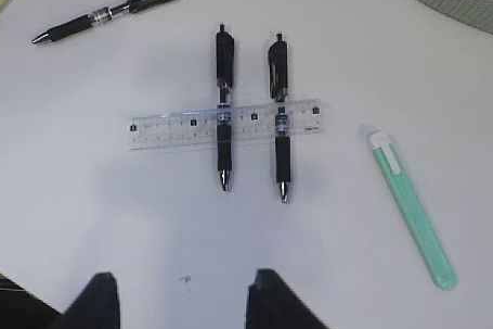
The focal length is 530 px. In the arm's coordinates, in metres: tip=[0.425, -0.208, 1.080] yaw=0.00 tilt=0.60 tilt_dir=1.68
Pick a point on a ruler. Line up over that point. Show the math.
Ruler: pixel (178, 129)
Spot straight below the gripper: (199, 271)
Gap right in the image ≈ -0.016 m
Gap up in the image ≈ 0.116 m
Image right, in the arm's axes = (cos(yaw), sin(yaw)) = (cos(0.00), sin(0.00)) = (1.000, 0.000)
Image up, in the arm's axes = (-sin(yaw), cos(yaw)) = (0.000, 1.000)
Move = gap right × image right + gap up × image up = -0.016 × (1.000, 0.000) + 0.116 × (0.000, 1.000) = (-0.016, 0.116) m
New position = tip + move = (0.425, -0.208) + (-0.016, 0.116) = (0.409, -0.092) m
Distance to move = √((-0.016)² + 0.116²) = 0.117 m
Lined up already (within 0.02 m)? 0.117 ≥ 0.02, so no
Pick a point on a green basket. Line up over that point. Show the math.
Green basket: pixel (491, 4)
Spot straight below the gripper: (199, 271)
Gap right in the image ≈ 0.226 m
Gap up in the image ≈ 0.200 m
Image right, in the arm's axes = (cos(yaw), sin(yaw)) = (cos(0.00), sin(0.00)) = (1.000, 0.000)
Image up, in the arm's axes = (-sin(yaw), cos(yaw)) = (0.000, 1.000)
Move = gap right × image right + gap up × image up = 0.226 × (1.000, 0.000) + 0.200 × (0.000, 1.000) = (0.226, 0.200) m
New position = tip + move = (0.425, -0.208) + (0.226, 0.200) = (0.651, -0.008) m
Distance to move = √(0.226² + 0.200²) = 0.302 m
Lined up already (within 0.02 m)? 0.302 ≥ 0.02, so no
